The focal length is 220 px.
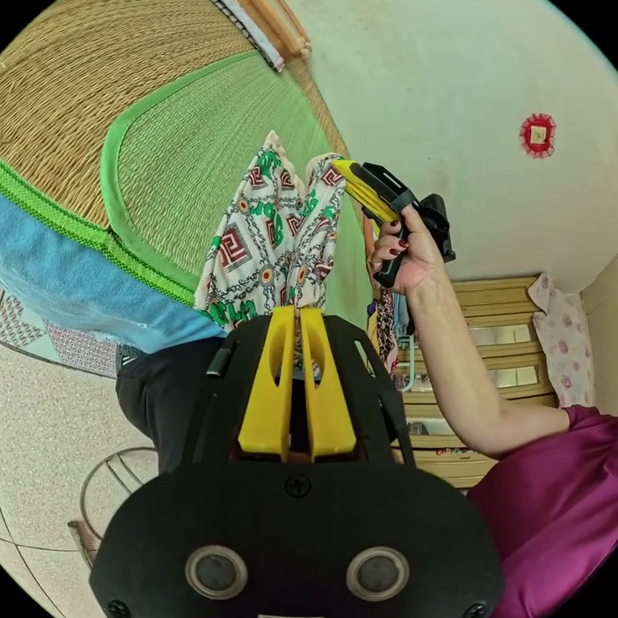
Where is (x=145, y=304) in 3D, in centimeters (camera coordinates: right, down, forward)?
(-18.0, -0.6, 20.7)

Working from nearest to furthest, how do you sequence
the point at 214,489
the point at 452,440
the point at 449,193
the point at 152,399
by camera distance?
the point at 214,489 → the point at 152,399 → the point at 449,193 → the point at 452,440

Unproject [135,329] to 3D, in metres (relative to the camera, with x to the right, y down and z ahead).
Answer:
(-0.239, 0.027, 0.252)

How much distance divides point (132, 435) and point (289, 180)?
1062 mm

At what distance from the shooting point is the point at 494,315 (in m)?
1.938

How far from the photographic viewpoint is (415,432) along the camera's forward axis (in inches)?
77.81

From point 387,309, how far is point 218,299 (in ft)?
4.105

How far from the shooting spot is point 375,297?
1584mm

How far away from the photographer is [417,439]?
1909mm

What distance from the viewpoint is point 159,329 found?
245 mm

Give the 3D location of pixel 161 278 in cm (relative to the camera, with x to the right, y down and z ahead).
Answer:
(-15.4, -3.3, 20.2)

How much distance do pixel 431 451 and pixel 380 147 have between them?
2.624 meters

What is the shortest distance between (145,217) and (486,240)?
7.837 ft

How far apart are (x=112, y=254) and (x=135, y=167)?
9.8cm

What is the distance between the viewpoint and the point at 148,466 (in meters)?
0.667

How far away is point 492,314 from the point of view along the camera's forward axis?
1.957 meters

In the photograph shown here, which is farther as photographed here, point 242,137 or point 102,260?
point 242,137

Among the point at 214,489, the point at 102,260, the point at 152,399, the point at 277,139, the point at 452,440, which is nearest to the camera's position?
the point at 214,489

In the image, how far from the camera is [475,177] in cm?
112.8

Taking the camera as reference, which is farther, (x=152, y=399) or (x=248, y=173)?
(x=248, y=173)

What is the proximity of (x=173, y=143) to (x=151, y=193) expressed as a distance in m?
0.088

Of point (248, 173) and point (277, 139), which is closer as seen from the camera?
point (248, 173)

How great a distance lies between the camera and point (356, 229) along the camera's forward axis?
1.231m
